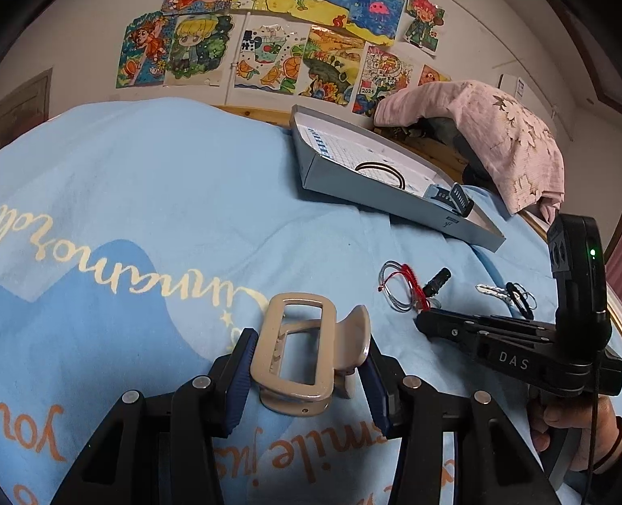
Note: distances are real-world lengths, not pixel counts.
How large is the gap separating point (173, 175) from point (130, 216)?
2.10 inches

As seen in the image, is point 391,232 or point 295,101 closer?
point 391,232

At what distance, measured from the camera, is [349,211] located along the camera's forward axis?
24.4 centimetres

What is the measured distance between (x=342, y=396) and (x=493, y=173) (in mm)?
629

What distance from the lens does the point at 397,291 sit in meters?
0.193

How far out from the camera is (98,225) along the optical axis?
0.336 ft

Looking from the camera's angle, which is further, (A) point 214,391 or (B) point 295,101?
(B) point 295,101

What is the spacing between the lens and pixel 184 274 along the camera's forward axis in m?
0.121

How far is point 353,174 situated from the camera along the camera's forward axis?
0.219m

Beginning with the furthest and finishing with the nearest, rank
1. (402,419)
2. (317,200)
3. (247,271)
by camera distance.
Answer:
(317,200) > (247,271) > (402,419)

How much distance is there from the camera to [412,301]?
0.630 ft

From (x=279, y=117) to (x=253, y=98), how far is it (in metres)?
0.147

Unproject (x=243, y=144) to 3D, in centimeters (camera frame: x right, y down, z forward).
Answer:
(-7.1, -11.7, 24.1)

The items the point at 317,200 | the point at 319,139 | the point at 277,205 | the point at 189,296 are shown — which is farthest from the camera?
the point at 319,139

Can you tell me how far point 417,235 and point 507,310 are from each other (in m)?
0.137

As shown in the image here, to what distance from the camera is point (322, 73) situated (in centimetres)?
88.5

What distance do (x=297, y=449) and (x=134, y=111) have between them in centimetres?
30.7

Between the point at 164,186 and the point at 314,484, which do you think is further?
the point at 164,186

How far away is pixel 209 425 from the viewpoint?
5.7cm

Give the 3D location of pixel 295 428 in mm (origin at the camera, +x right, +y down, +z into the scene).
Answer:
(-7, 75, 87)

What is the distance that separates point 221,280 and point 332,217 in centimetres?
12.7

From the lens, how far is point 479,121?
49.4 centimetres

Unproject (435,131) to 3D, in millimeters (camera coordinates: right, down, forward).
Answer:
(447, -446, 742)
